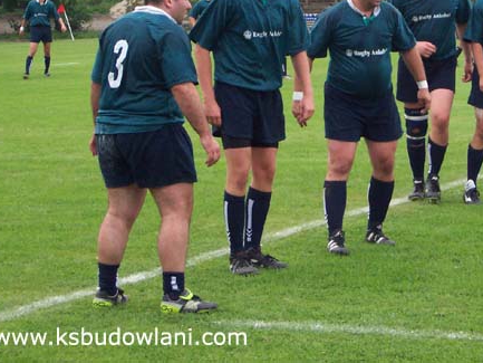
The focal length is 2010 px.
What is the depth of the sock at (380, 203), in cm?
1227.0
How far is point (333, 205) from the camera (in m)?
12.000
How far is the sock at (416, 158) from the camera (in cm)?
1535.0
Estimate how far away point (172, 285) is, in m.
9.848
